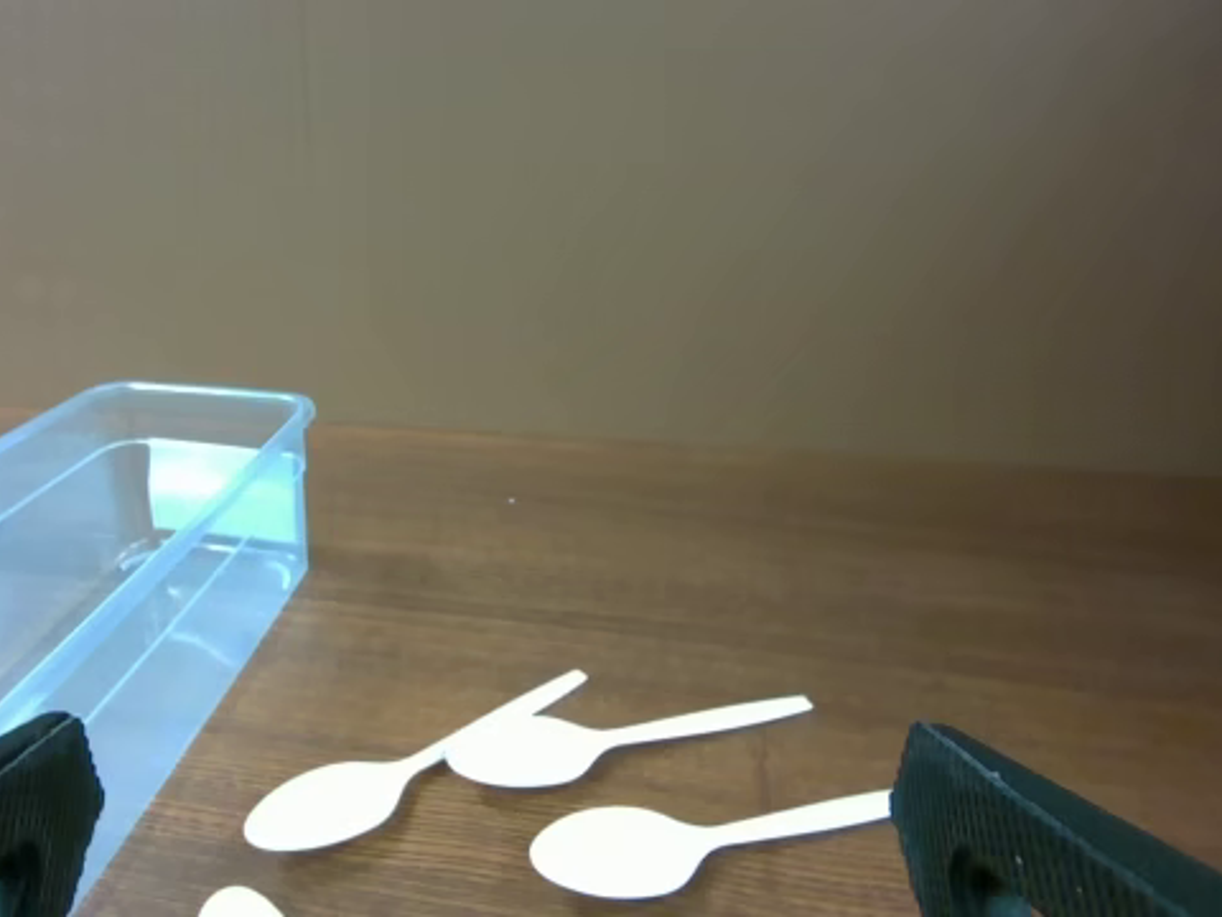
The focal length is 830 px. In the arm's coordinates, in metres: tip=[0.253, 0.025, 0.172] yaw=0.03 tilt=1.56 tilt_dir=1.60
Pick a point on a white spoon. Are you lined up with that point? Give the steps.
White spoon: pixel (617, 852)
Going straight down, the gripper lands: below the picture
Error right in the picture ≈ 0.045 m
Error up in the picture ≈ 0.135 m
Picture right, in the arm's axes = (cos(yaw), sin(yaw)) = (cos(0.03), sin(0.03)) = (1.000, 0.030)
Picture up, in the arm's axes = (-sin(yaw), cos(yaw)) = (-0.030, 1.000)
Move = error right × picture right + error up × picture up = 0.045 × (1.000, 0.030) + 0.135 × (-0.030, 1.000) = (0.041, 0.136) m
Goal = tip + move = (0.253, 0.025) + (0.041, 0.136) = (0.294, 0.161) m
Distance to move = √(0.041² + 0.136²) = 0.142 m
Lined up (within 0.02 m)? 0.142 ≥ 0.02, so no
